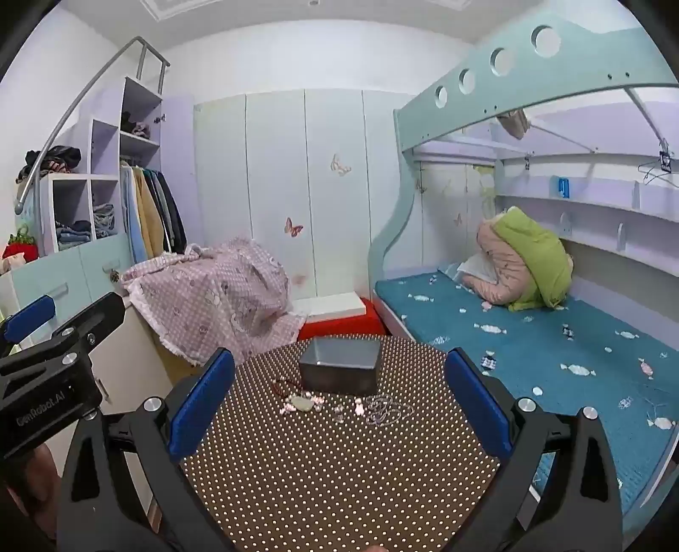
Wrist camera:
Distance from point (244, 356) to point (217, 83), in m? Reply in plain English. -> Around 1.76 meters.
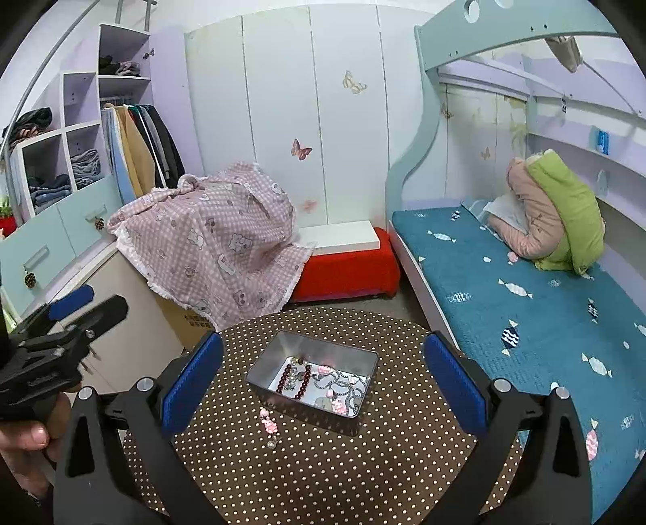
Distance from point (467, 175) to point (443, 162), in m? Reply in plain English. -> Around 0.22 meters.
